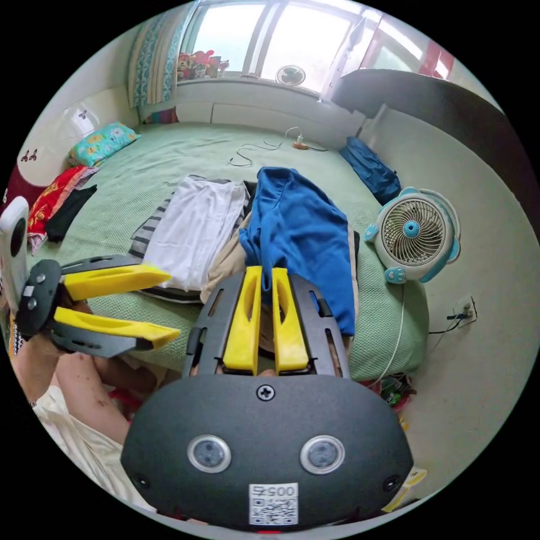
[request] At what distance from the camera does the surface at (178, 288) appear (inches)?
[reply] 9.5 inches
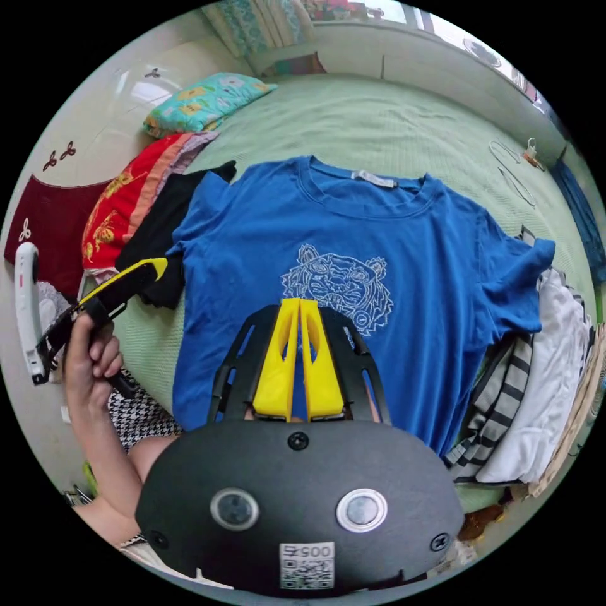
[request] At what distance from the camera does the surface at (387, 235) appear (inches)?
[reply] 7.3 inches
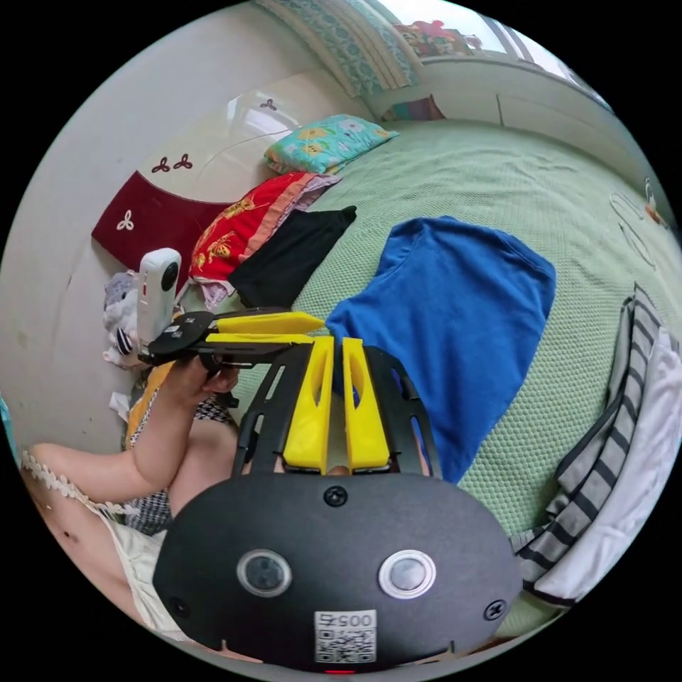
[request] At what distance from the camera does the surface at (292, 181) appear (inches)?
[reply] 19.5 inches
